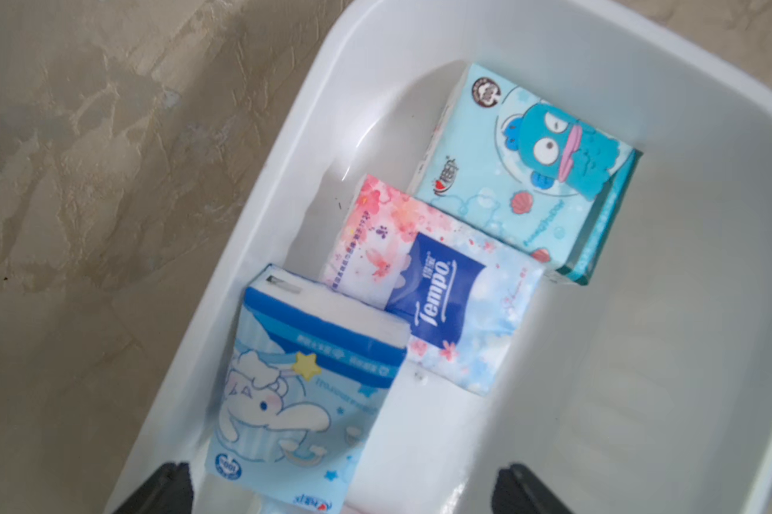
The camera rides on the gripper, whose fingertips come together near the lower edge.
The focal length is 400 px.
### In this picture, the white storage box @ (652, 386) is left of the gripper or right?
For the white storage box @ (652, 386), it's right.

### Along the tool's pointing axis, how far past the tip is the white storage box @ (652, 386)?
About 4.9 cm, forward only.

